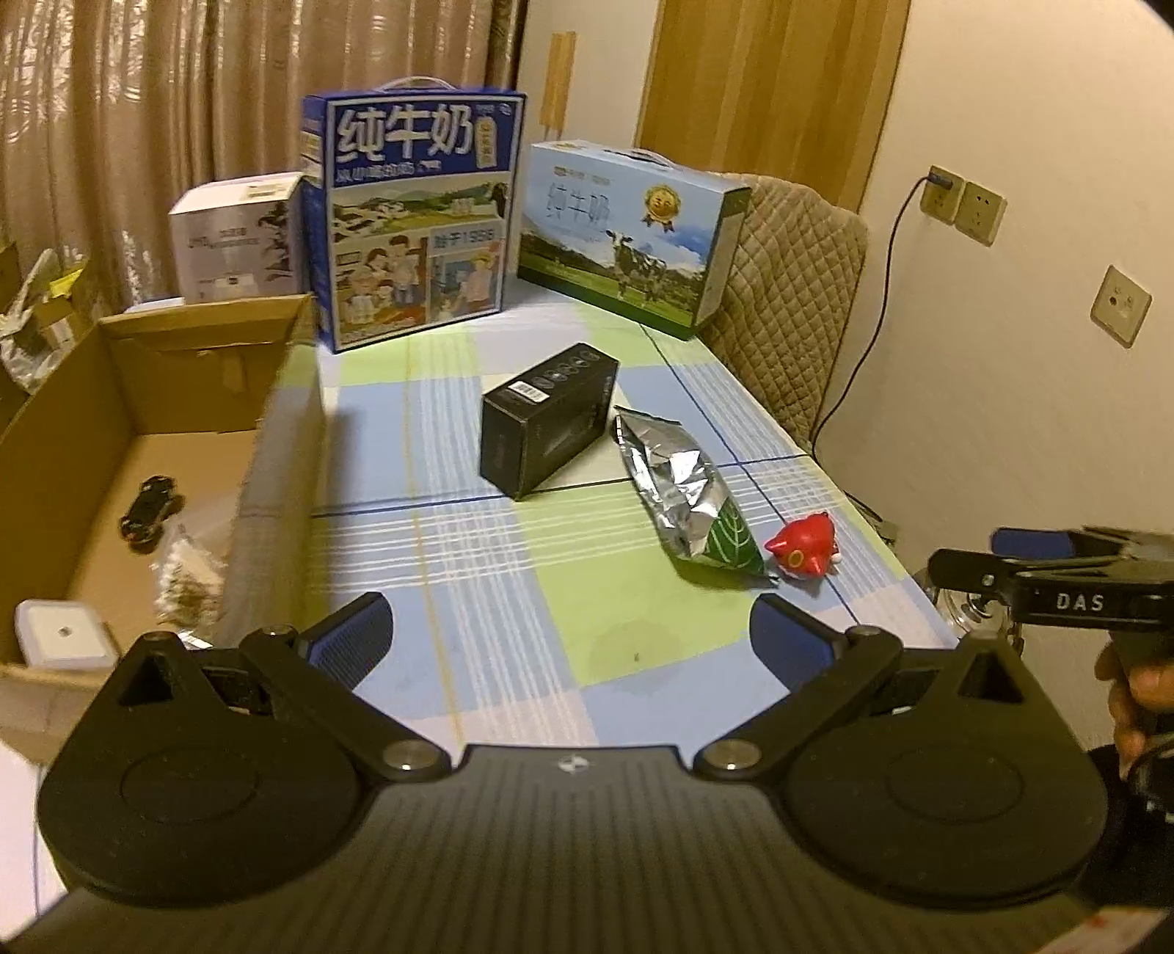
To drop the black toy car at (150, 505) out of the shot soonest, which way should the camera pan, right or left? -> Right
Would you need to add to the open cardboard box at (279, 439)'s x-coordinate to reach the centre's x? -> Yes
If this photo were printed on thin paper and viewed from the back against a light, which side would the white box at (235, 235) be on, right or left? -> Right
